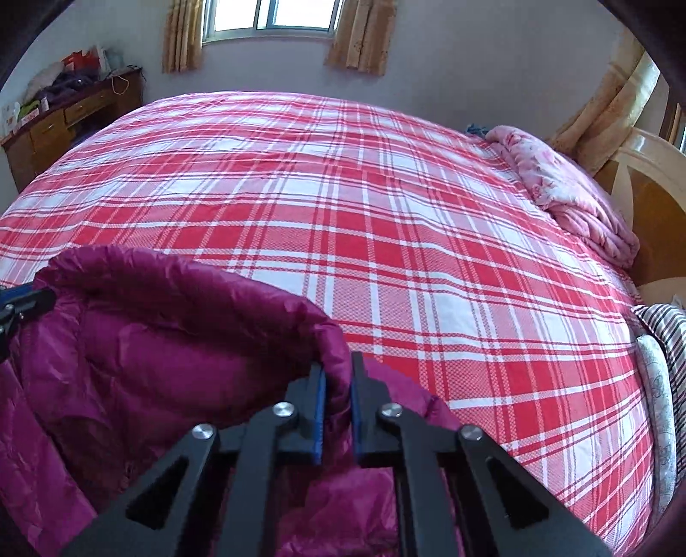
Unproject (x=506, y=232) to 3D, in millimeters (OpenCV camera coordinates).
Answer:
(270, -94, 343)

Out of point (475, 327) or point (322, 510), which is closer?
point (322, 510)

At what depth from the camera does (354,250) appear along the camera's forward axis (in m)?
0.250

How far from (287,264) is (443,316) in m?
0.145

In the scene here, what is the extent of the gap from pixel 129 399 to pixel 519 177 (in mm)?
853

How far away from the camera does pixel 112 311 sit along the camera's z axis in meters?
0.140

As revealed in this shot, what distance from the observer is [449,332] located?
210mm

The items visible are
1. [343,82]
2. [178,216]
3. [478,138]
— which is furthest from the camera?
[343,82]

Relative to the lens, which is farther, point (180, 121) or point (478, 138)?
point (478, 138)

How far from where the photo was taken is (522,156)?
0.525 m

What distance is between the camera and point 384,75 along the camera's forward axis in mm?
1216

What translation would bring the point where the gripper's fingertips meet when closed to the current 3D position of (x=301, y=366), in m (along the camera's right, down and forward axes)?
(-0.019, 0.003, 0.008)

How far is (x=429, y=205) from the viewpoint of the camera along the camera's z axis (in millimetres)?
339

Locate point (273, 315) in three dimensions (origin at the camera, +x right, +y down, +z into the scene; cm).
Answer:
(-3.0, 1.1, 12.6)

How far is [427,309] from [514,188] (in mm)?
527

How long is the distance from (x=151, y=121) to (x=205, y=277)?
0.754 meters

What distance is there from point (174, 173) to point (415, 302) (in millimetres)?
370

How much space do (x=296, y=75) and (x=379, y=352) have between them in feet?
6.035

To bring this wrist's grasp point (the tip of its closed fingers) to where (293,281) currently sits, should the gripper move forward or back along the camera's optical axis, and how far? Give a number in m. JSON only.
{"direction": "forward", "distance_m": 0.088}

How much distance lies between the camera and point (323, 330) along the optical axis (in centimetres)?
11.7

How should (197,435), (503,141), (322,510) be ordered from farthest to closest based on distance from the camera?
(503,141) > (322,510) > (197,435)

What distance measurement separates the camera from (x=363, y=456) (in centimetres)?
6.3

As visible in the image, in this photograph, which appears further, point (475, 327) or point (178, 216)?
point (178, 216)

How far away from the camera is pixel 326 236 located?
0.257 m

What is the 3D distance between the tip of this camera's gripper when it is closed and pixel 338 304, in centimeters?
8.5

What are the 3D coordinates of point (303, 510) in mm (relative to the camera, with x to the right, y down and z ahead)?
(-16, 112, 101)

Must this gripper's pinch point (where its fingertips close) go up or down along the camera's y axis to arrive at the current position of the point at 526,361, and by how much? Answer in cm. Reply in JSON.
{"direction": "down", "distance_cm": 3.1}
